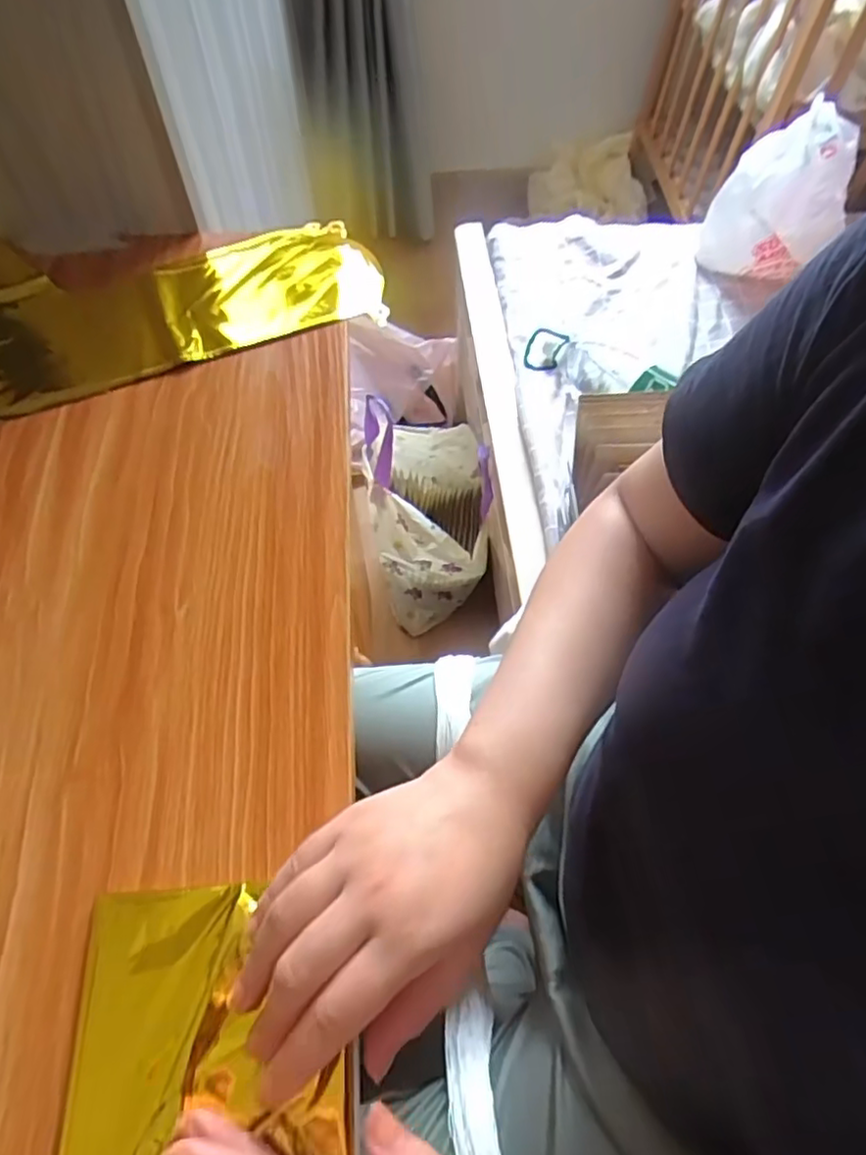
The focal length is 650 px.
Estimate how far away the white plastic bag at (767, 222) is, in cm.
101.8
